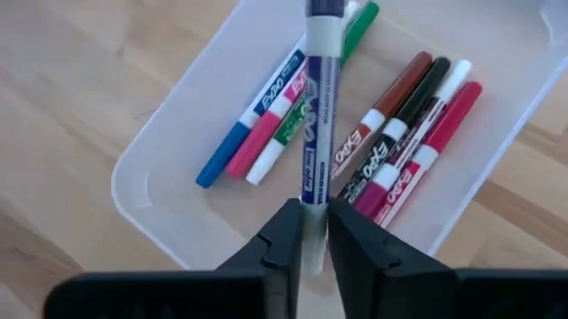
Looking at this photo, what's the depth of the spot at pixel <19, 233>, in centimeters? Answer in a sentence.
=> Measured from the camera, the spot at pixel <19, 233> is 20.1 centimeters away.
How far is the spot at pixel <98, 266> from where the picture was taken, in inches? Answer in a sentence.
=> From where the picture was taken, the spot at pixel <98, 266> is about 7.4 inches away.
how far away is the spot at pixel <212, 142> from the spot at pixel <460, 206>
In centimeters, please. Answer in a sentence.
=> distance from the spot at pixel <460, 206> to the spot at pixel <212, 142> is roughly 15.5 centimeters
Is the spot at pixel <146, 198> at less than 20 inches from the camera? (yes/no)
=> Yes
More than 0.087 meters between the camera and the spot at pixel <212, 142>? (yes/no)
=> Yes
